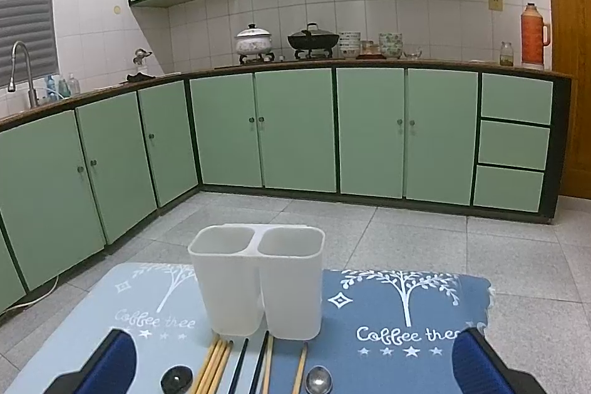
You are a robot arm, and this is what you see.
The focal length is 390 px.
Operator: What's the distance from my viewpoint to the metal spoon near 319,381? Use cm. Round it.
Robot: Approx. 38 cm.
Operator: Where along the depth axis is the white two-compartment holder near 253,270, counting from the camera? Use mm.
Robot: Approx. 419 mm.
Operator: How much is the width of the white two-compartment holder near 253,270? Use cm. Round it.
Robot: Approx. 14 cm.
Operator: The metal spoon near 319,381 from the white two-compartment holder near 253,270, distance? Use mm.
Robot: Approx. 140 mm.
